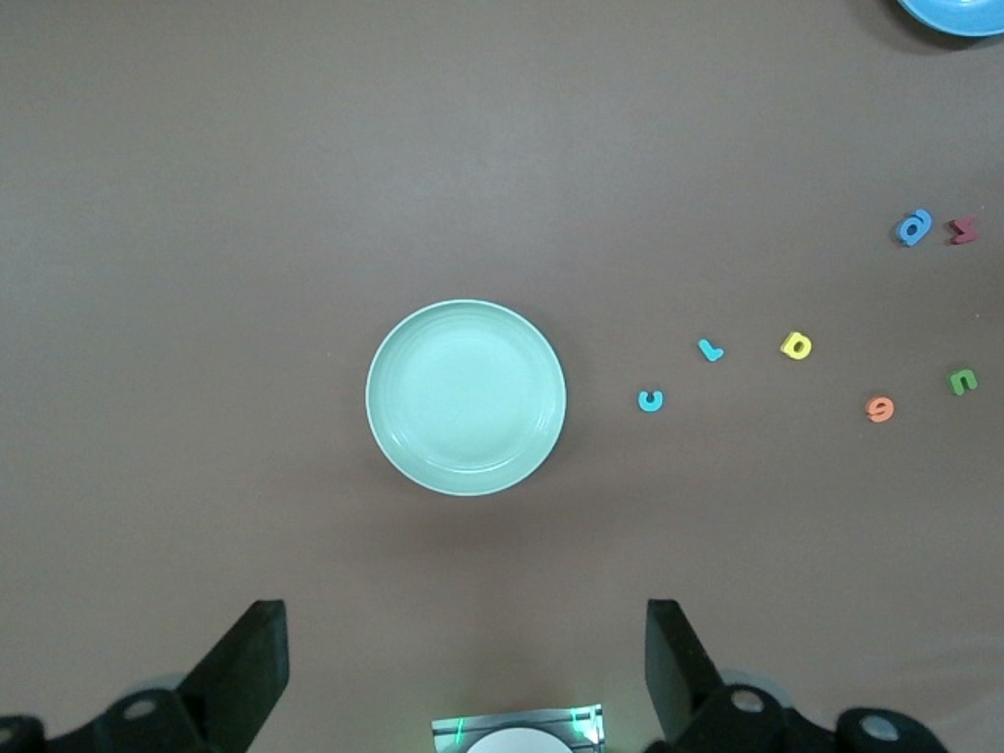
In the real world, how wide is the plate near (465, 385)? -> 198 millimeters.
